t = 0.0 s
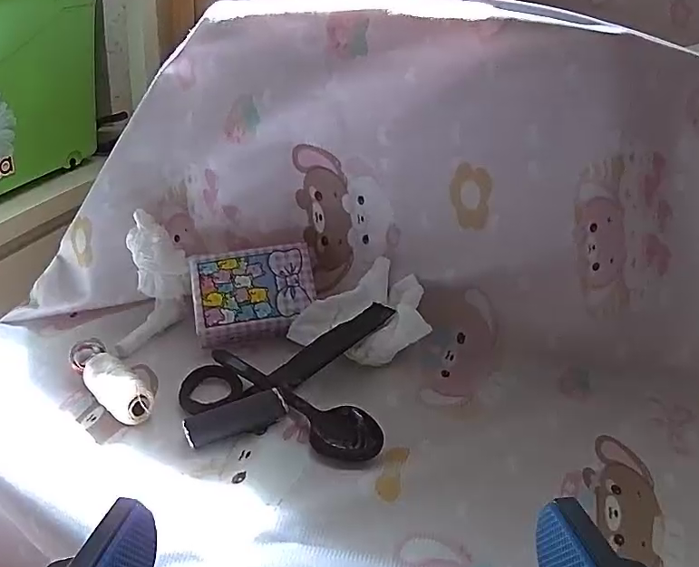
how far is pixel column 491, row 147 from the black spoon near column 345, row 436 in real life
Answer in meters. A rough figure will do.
0.17 m
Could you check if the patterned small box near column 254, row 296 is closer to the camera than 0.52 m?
yes
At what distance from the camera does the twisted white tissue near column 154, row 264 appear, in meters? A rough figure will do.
0.35 m
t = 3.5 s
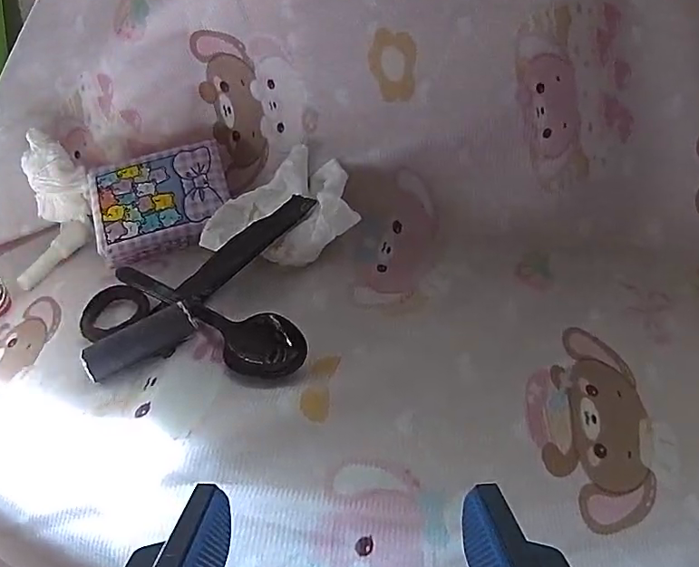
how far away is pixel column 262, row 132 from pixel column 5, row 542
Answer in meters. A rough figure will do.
0.24 m
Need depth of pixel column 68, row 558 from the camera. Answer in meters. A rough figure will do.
0.16 m
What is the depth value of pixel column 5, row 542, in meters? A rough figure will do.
0.17 m
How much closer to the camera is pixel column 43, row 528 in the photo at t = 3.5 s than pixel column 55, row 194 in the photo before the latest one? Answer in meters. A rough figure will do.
0.41 m
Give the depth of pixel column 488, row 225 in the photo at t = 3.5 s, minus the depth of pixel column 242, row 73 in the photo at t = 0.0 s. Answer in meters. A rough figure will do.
-0.05 m
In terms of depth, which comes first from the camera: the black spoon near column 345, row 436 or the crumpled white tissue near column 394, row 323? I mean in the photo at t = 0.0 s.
the black spoon
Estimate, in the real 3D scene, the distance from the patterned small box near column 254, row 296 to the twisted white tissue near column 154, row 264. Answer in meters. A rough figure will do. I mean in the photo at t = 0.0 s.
0.07 m
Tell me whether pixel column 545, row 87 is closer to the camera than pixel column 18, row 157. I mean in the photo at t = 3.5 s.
yes
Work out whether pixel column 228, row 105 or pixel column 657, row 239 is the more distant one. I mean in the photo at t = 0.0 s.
pixel column 228, row 105
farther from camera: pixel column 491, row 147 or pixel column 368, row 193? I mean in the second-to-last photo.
pixel column 368, row 193
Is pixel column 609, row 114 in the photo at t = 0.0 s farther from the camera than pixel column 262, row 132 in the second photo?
no
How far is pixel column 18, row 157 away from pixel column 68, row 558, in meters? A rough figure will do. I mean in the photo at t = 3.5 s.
0.24 m
